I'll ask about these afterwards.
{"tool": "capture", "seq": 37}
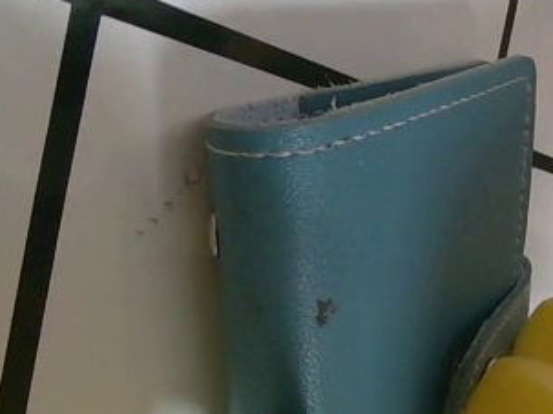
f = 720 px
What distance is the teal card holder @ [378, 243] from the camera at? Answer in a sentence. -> That's 9.7 centimeters.
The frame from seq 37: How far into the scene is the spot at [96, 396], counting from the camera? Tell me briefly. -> 9.1 centimeters, roughly.
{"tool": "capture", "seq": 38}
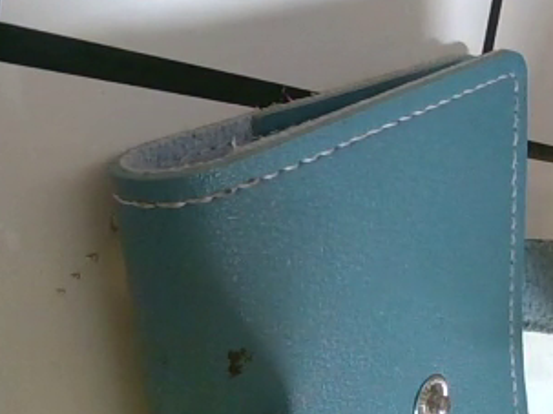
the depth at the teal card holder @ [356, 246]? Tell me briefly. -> About 9.3 centimeters from the camera.
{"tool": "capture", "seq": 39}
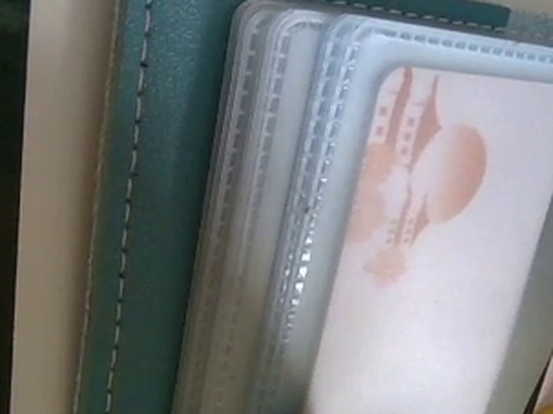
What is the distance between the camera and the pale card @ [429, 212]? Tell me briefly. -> Depth: 9.2 centimeters.
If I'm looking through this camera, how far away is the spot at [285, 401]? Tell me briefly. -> Close to 8.9 centimeters.
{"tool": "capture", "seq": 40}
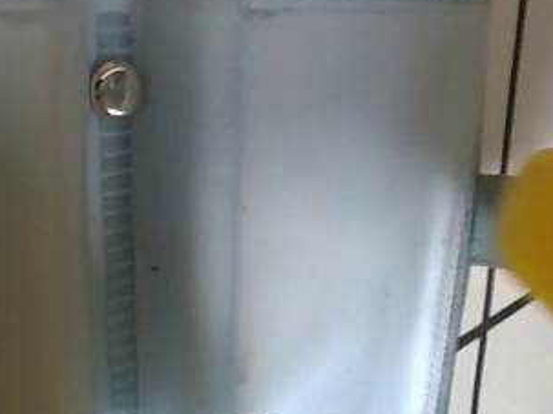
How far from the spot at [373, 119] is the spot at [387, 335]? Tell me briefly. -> Around 4.5 centimeters.
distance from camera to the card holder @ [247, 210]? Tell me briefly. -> 10.3 centimeters or so.
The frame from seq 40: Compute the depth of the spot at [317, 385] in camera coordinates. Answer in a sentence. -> The camera is 12.6 centimeters from the spot at [317, 385].
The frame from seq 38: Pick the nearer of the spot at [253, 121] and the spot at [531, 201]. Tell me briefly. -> Should be the spot at [253, 121].
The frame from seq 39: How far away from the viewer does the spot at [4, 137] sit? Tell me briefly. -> 7.4 centimeters.
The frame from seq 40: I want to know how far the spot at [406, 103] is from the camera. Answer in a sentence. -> It's 12.7 centimeters away.
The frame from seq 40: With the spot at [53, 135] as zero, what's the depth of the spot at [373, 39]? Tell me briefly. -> Around 3.7 centimeters deeper.
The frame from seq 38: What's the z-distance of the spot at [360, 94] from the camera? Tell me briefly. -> 11.1 centimeters or so.
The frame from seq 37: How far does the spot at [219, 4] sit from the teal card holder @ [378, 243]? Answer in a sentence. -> I'd say 3.8 centimeters.
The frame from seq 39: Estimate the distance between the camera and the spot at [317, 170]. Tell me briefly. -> Depth: 8.1 centimeters.
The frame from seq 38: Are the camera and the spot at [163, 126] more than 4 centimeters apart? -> Yes.
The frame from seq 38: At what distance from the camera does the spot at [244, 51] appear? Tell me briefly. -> About 9.7 centimeters from the camera.
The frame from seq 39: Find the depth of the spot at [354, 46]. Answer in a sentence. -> The depth is 7.8 centimeters.
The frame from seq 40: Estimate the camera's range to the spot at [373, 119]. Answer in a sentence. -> The spot at [373, 119] sits about 12.1 centimeters away.
